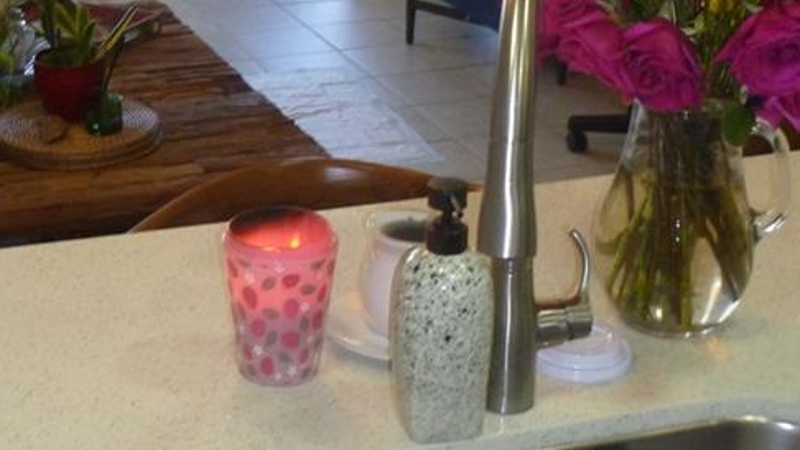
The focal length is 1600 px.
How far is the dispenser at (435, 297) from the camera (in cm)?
119.5
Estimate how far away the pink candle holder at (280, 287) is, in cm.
128.8
